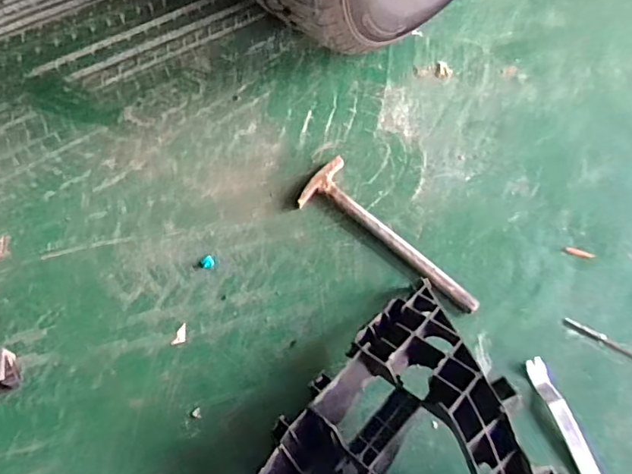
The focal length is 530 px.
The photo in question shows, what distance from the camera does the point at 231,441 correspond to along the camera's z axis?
2.320 ft

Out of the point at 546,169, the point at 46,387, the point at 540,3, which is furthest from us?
the point at 540,3

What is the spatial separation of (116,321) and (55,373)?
103 millimetres

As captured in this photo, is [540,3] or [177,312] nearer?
[177,312]

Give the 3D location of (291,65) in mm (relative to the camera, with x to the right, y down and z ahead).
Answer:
(-44, -301, 912)

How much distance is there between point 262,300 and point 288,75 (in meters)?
0.39

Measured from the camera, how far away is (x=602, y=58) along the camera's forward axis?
3.031ft

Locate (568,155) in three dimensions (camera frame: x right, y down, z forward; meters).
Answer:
(0.410, -0.135, 0.876)

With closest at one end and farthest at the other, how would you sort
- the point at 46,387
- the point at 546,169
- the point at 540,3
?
the point at 46,387 → the point at 546,169 → the point at 540,3

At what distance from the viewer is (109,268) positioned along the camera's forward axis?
2.551 feet

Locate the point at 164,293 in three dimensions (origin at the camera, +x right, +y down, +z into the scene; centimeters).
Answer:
(-22.1, 8.1, 76.9)

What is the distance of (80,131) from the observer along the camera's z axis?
0.85 meters

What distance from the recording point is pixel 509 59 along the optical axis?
36.81 inches

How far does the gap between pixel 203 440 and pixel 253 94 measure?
1.761 ft

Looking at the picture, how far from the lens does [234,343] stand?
2.462 ft

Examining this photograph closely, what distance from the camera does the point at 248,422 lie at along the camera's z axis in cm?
71.3

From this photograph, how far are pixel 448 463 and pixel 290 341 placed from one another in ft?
0.82

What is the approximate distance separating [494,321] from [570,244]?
0.17m

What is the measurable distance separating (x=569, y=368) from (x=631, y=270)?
18.0 cm

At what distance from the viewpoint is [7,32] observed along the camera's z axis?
914mm

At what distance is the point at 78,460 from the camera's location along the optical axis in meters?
0.70

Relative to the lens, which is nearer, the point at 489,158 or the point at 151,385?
the point at 151,385

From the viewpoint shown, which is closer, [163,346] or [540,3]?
[163,346]
